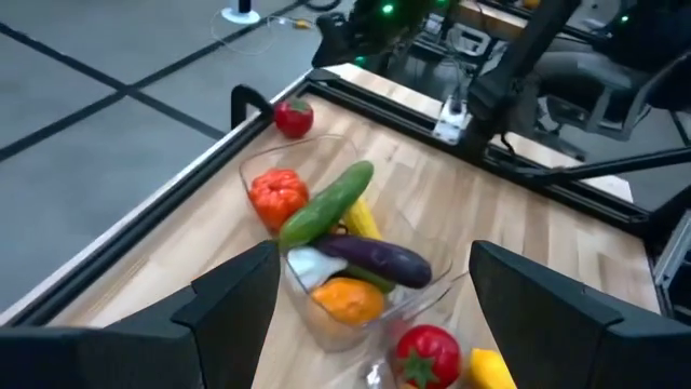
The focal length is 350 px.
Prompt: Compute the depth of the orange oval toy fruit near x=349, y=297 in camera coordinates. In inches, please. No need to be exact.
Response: The range from the camera to the orange oval toy fruit near x=349, y=297 is 15 in.

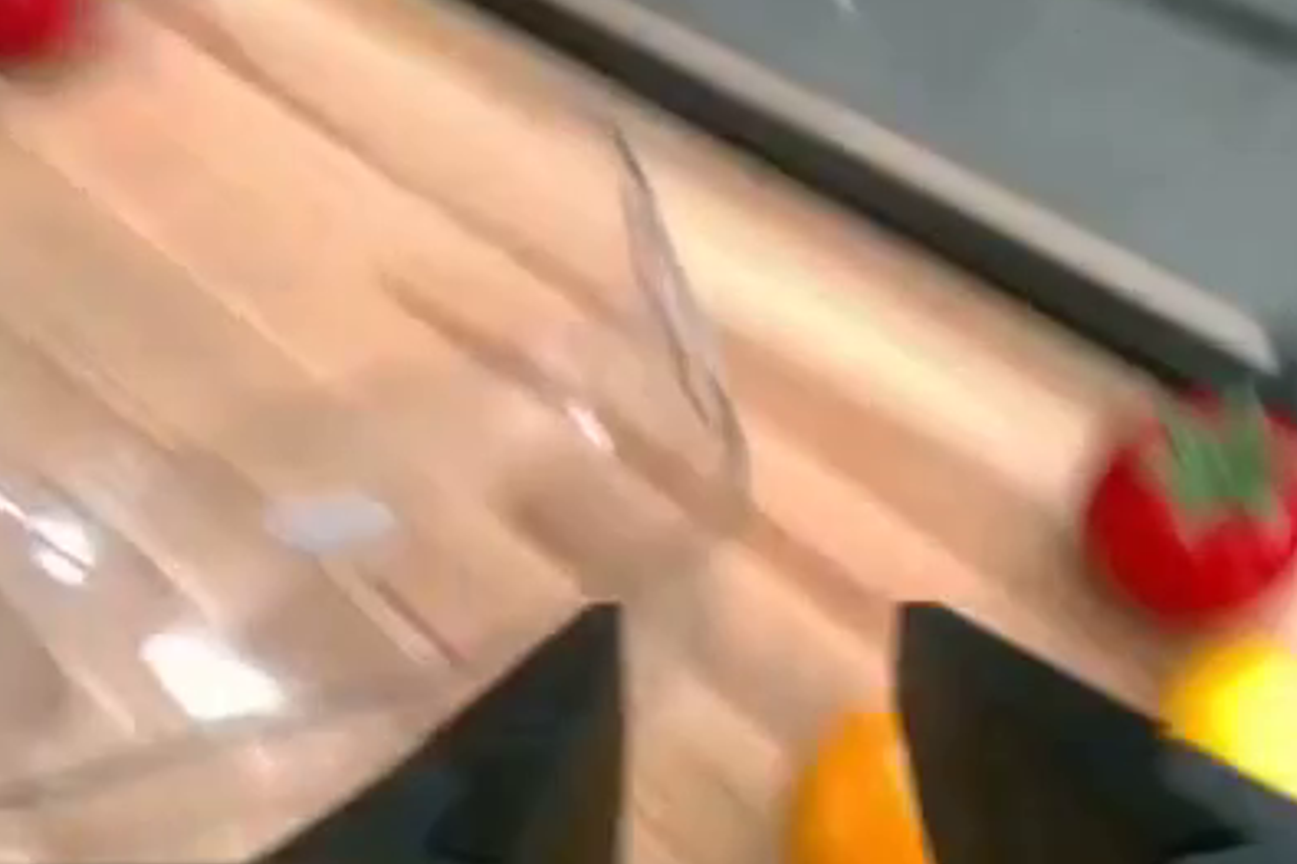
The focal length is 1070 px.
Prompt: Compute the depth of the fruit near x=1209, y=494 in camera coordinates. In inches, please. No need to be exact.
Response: The range from the camera to the fruit near x=1209, y=494 is 12 in.

